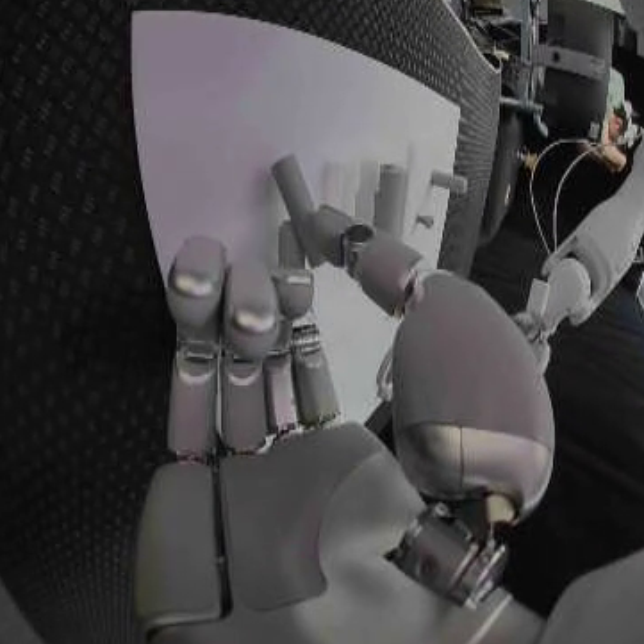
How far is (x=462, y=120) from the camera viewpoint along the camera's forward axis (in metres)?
0.279

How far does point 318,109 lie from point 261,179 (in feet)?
0.175

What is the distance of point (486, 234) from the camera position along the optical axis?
1083 millimetres

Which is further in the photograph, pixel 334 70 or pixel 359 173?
pixel 359 173

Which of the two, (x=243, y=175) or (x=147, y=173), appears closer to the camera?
(x=147, y=173)

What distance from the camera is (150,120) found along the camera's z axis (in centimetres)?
7.3

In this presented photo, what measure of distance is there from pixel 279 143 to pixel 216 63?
51mm

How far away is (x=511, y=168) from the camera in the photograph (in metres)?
0.978

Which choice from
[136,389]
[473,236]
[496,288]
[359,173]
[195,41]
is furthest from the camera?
[496,288]

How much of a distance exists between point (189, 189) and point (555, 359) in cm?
155.9

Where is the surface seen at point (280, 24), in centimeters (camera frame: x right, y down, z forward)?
(-2.6, -12.8, 8.7)

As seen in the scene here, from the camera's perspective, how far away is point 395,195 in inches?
6.46

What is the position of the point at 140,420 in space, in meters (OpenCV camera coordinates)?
(-0.112, 0.051, 0.121)

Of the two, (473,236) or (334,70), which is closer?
(334,70)

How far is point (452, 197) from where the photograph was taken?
33.6 centimetres

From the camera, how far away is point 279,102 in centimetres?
10.9

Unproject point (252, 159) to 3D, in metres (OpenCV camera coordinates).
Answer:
(-0.039, -0.069, 0.114)

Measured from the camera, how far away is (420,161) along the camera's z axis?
21.8cm

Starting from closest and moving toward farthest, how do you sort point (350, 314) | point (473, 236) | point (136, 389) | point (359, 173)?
1. point (136, 389)
2. point (359, 173)
3. point (350, 314)
4. point (473, 236)

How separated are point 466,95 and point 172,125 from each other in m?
0.413

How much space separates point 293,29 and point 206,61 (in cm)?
5.5

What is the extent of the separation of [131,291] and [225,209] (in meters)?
0.060

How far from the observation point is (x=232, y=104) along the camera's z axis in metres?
0.094
